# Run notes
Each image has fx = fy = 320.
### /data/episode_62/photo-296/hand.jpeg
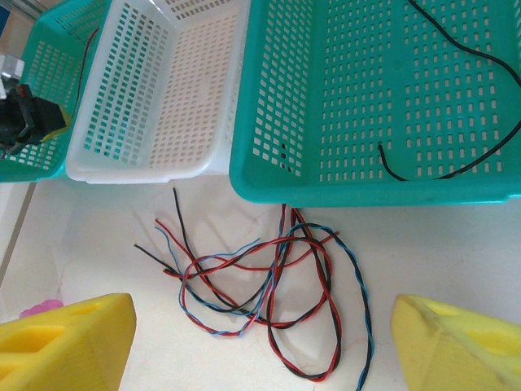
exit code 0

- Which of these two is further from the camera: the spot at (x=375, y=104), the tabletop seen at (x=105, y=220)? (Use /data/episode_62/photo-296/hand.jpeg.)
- The tabletop seen at (x=105, y=220).
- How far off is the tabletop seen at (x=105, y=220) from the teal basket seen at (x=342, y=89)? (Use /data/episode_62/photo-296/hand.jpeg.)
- 0.415 m.
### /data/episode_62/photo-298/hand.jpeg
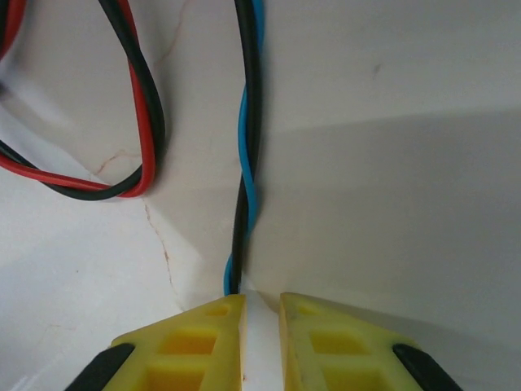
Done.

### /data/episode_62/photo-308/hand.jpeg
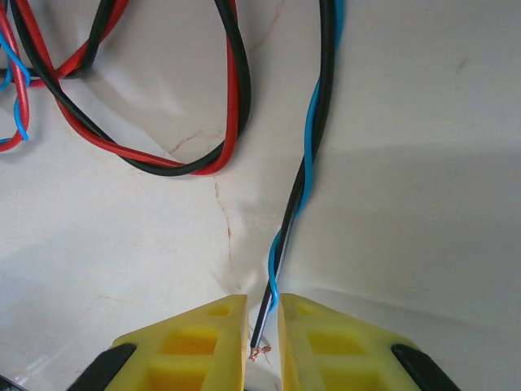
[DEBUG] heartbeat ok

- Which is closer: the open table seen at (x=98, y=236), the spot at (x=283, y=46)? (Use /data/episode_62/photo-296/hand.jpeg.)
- The spot at (x=283, y=46).
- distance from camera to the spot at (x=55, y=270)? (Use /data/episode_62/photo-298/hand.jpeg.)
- 0.136 m.
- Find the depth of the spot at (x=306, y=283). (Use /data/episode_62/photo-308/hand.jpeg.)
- 0.106 m.
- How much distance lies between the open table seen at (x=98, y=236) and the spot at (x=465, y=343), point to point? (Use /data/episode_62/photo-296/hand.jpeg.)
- 0.555 m.
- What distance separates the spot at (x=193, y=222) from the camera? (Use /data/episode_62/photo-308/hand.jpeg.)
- 0.118 m.
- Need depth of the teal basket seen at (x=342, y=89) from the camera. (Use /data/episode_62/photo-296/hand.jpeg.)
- 0.370 m.
